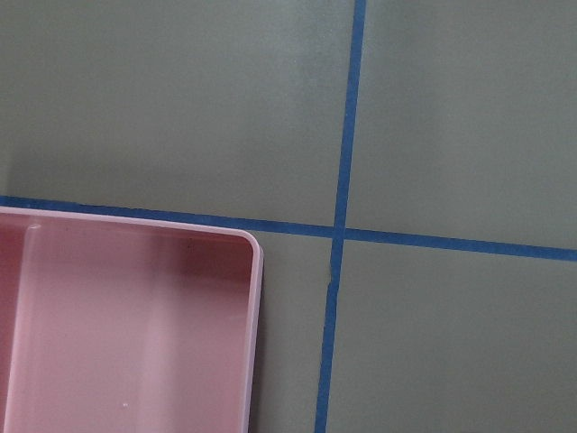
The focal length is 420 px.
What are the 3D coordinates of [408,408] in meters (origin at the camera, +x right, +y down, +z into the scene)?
(0.105, 0.169, 0.366)

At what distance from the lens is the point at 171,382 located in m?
0.38

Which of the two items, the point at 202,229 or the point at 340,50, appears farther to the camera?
the point at 340,50

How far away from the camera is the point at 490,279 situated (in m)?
0.37

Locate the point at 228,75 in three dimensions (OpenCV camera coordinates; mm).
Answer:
(-57, -130, 389)

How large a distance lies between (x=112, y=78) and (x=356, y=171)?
0.809ft

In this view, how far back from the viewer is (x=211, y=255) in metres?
0.38

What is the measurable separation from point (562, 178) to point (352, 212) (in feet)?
0.62

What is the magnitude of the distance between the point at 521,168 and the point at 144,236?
1.133 ft

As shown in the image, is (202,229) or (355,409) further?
(355,409)

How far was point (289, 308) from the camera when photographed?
375 millimetres

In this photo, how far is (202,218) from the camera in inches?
15.08

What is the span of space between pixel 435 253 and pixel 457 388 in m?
0.12

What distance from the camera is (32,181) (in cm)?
39.3

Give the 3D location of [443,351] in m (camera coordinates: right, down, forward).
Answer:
(0.135, 0.120, 0.367)

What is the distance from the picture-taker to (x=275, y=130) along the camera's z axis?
384 mm

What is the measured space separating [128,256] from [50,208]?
0.09 meters

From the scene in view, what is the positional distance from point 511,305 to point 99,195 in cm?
38.6

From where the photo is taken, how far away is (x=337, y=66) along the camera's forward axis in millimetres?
384

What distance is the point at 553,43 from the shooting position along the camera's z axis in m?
0.38

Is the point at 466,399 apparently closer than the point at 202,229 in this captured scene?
No
